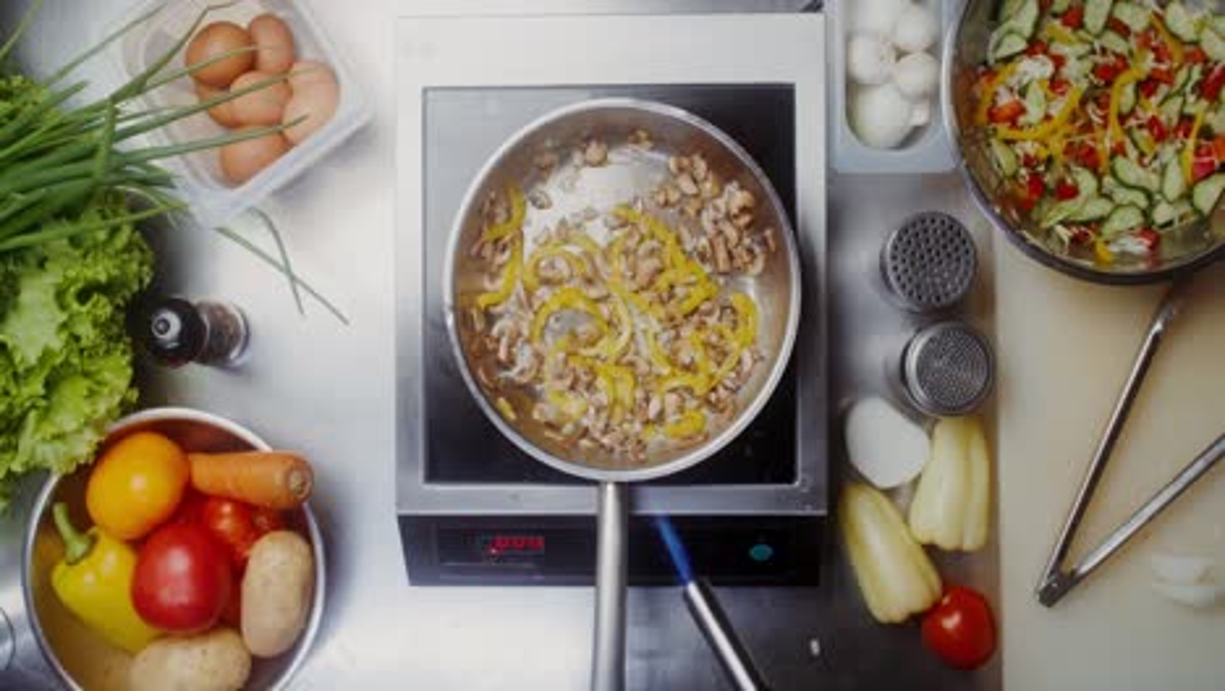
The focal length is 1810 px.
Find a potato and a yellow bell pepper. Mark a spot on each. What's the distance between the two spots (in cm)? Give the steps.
Potato: pixel (276, 592), depth ≈ 129.7 cm
Yellow bell pepper: pixel (100, 584), depth ≈ 131.0 cm
Difference across the image ≈ 12.9 cm
Depth difference = 131.0 - 129.7 = 1.3 cm
Distance = sqrt(difference across the image^2 + depth difference^2) = sqrt(12.9^2 + 1.3^2) = 13.0 cm
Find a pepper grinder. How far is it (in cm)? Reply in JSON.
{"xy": [195, 333], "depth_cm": 132.9}
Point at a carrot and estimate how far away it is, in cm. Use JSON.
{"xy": [255, 477], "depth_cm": 130.3}
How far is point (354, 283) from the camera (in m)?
1.411
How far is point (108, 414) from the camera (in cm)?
129.0
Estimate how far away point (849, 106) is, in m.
1.372
